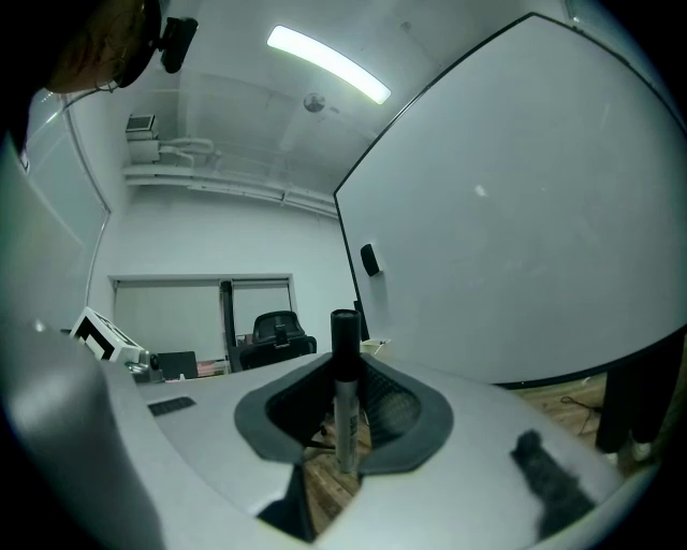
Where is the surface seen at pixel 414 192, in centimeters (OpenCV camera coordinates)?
(20.5, -24.2, 42.9)

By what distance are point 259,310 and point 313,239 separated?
1297mm

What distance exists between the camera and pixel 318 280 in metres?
2.25

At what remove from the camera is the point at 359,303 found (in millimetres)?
664

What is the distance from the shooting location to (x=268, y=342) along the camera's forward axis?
2.960 ft

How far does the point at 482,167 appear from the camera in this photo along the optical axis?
269 millimetres

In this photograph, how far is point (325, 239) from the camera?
2.56 metres

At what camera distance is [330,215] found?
2.67 m

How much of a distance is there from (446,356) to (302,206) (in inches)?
97.10

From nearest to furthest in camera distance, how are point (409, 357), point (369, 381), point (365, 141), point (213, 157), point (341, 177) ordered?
point (369, 381)
point (409, 357)
point (213, 157)
point (365, 141)
point (341, 177)

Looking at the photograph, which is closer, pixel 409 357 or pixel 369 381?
pixel 369 381

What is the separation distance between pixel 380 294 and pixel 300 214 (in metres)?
2.27

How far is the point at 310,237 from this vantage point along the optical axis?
2.40 metres

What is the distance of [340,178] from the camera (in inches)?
114.01

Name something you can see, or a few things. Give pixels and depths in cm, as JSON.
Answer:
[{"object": "whiteboard marker", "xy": [345, 376], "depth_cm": 9.4}]

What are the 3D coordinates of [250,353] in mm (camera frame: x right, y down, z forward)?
(-572, 477, 840)

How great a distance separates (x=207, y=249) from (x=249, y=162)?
57.55 inches

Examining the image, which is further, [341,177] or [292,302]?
[341,177]
